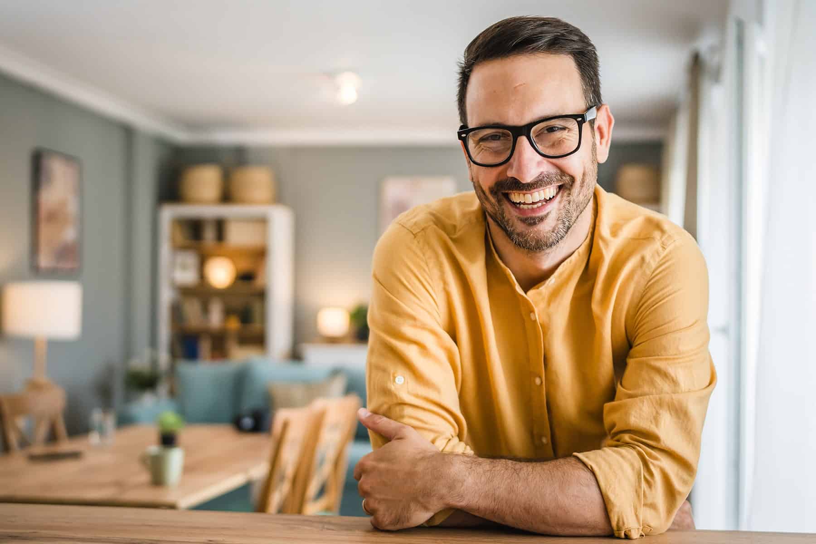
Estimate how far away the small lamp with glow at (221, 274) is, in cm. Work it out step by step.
Edge pixels: (202, 273), (236, 273)
Physical span ≈ 31.0 cm
Apparent span = 236 - 202 = 34 px
Focal length ≈ 740 px
Distance = focal length * physical span / apparent span = 740 * 31.0 / 34 = 674.7 cm
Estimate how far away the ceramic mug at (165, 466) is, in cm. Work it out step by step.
Edge pixels: (142, 460), (184, 460)
Physical span ≈ 14.4 cm
Apparent span = 184 - 142 = 42 px
Distance = focal length * physical span / apparent span = 740 * 14.4 / 42 = 253.7 cm
